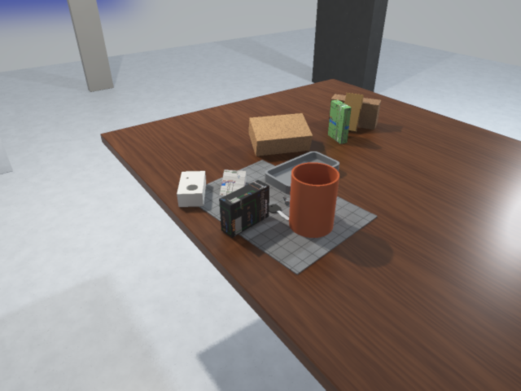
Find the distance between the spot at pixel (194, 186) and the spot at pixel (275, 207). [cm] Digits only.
16.5
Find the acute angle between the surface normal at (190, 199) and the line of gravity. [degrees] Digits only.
90
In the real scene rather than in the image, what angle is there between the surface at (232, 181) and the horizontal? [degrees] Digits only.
25
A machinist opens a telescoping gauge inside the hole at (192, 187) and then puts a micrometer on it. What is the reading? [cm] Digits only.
2.3
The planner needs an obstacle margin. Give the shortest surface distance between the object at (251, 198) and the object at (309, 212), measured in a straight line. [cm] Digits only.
3.9
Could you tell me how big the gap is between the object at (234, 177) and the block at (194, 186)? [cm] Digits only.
3.0
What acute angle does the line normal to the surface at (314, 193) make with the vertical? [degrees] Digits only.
90
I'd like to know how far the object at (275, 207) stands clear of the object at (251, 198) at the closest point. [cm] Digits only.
1.2
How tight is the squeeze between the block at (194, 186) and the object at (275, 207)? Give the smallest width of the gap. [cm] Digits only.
12.3
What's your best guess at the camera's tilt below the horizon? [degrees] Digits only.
33
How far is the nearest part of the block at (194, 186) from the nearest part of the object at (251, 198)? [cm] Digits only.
8.5
